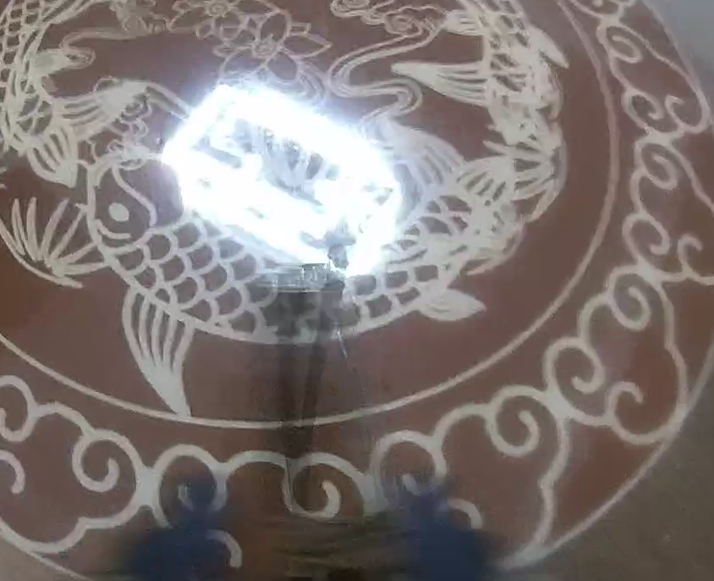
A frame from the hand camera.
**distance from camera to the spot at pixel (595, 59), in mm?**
157 mm

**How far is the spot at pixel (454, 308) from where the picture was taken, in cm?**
13.5 cm

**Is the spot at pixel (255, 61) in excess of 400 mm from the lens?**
no

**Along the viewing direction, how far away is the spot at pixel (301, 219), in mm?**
142 mm

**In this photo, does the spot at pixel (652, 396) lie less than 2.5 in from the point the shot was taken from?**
no

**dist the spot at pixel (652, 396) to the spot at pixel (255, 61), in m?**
0.158 m

